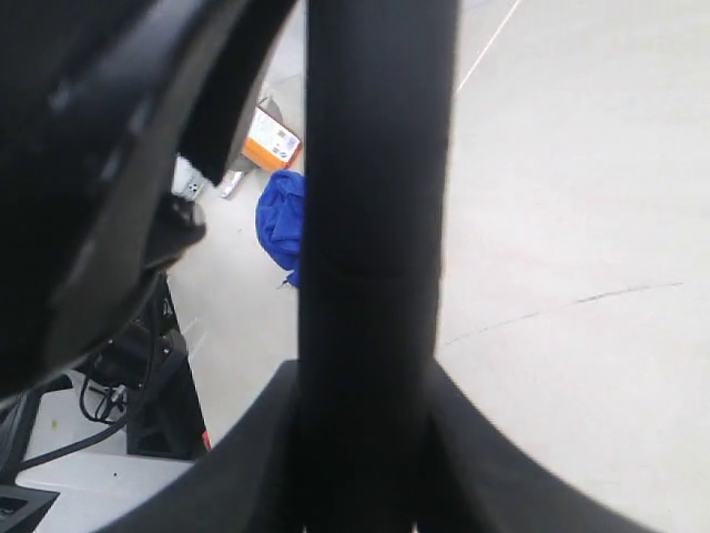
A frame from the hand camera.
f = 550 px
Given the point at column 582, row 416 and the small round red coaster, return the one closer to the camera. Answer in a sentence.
No small round red coaster in view, so I can't say.
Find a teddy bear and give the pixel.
I can't find the teddy bear in this picture.
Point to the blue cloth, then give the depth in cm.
column 283, row 217, 75.8 cm
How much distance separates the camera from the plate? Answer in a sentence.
The camera can't see the plate from here.
